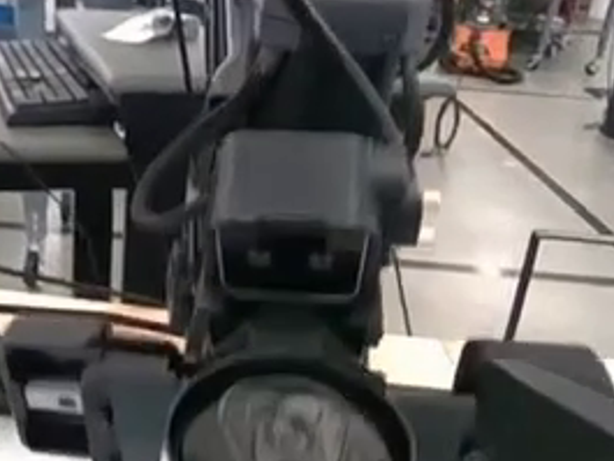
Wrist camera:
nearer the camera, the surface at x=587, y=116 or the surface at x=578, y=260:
the surface at x=578, y=260
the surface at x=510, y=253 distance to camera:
3.10 meters
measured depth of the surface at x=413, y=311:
2.57 meters
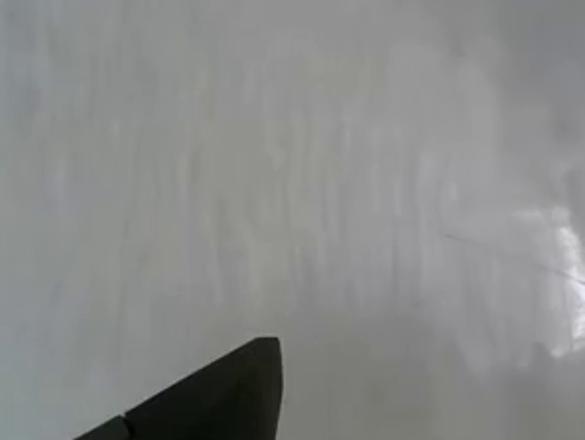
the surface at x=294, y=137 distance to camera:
0.19 meters
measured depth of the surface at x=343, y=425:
0.17 meters
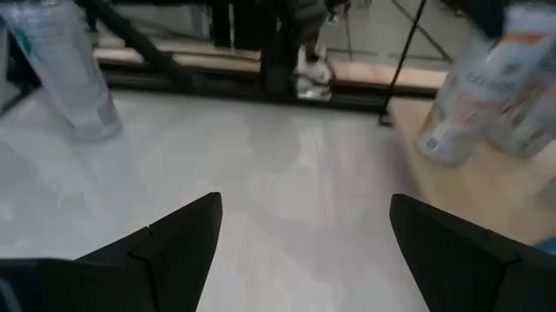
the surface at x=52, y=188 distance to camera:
0.29 meters
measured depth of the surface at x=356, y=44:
2.60 meters
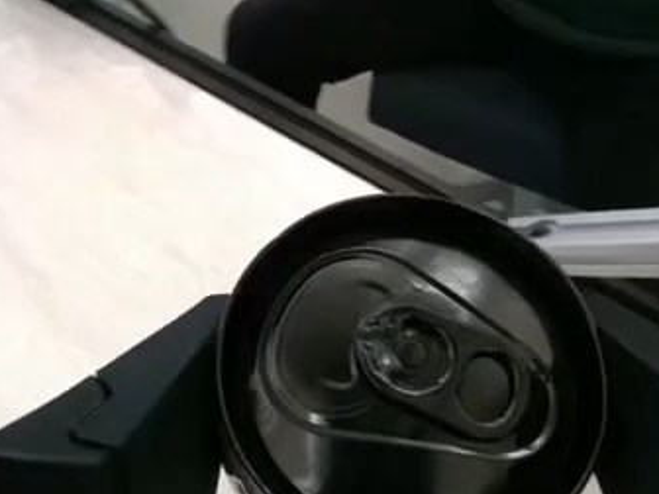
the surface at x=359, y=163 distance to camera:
0.30 meters
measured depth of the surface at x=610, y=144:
0.58 meters
